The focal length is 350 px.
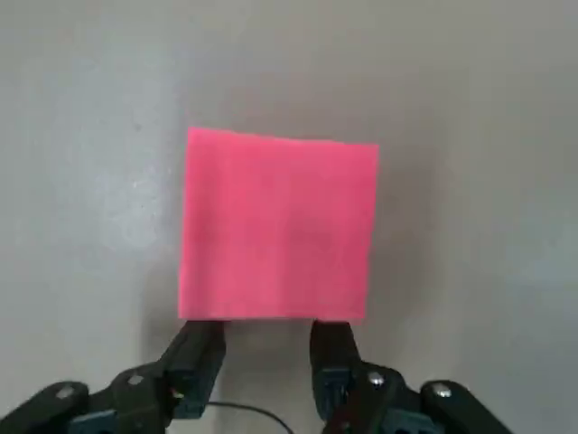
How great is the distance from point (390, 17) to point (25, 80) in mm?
166

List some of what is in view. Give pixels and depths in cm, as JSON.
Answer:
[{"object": "cube", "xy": [281, 226], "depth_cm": 11.2}]

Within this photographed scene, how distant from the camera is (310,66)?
164 mm

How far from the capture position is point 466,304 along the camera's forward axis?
7.43 inches

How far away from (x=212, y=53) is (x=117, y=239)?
3.70 inches

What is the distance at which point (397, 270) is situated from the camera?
7.09 inches

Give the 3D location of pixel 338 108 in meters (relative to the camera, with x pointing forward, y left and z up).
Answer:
(0.168, -0.022, 0.054)

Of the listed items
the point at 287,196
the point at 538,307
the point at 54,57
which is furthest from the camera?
the point at 538,307

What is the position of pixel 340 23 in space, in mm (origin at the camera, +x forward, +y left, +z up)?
(164, -23, 93)

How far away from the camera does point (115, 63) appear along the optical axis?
0.15 meters

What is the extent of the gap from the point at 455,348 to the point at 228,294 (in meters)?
0.14

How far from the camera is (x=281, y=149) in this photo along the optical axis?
110mm

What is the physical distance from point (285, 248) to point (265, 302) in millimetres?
19

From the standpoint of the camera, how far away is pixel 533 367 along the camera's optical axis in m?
0.20

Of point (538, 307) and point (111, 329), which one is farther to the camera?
point (538, 307)

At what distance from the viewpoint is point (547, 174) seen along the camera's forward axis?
0.19m

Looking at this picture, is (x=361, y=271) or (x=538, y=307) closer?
(x=361, y=271)

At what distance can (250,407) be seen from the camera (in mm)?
171
